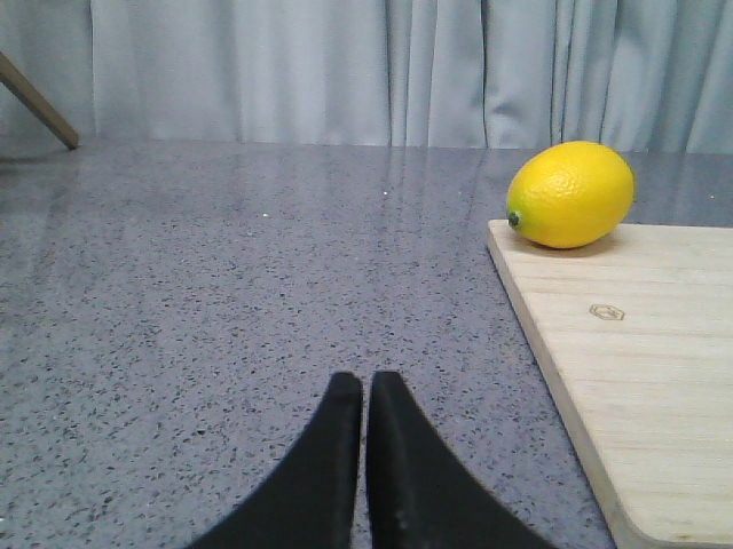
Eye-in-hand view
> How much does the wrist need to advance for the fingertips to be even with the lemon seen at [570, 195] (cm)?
23.0 centimetres
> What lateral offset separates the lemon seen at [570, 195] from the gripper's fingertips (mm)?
Right: 125 millimetres
